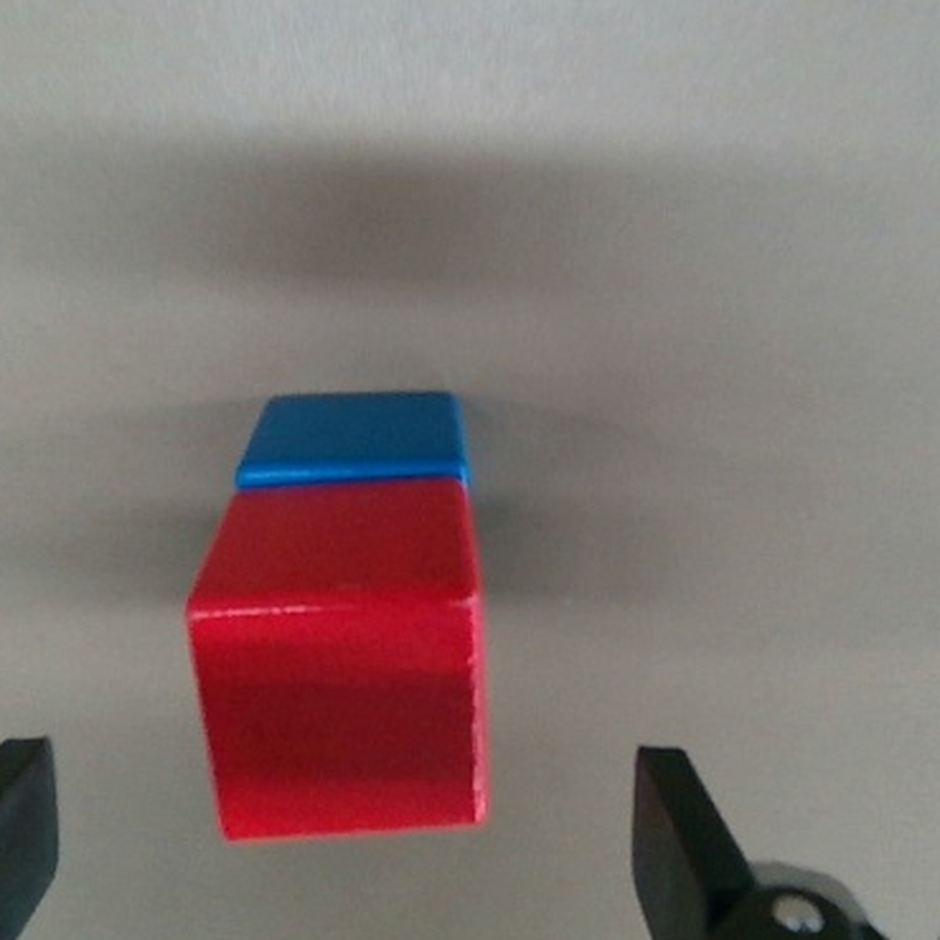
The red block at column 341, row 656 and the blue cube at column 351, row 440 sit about 6.6 centimeters from each other.
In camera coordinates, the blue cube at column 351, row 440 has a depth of 21.9 centimeters.
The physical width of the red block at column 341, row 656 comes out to 4.7 centimeters.
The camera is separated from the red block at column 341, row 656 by 16.2 centimeters.
